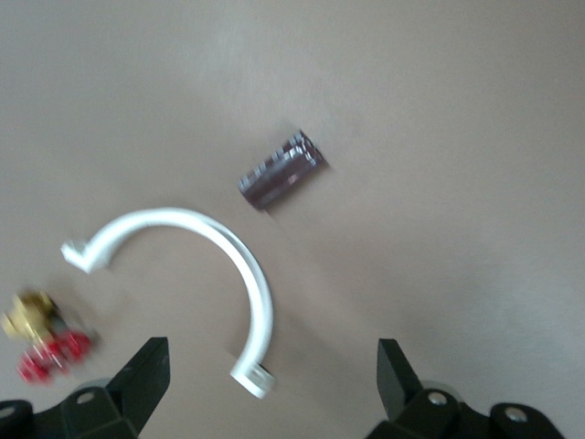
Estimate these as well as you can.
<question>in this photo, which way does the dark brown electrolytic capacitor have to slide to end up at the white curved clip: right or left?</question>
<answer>left</answer>
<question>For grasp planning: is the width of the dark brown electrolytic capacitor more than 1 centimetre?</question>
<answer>yes</answer>
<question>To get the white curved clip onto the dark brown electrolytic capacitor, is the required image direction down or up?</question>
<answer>up</answer>
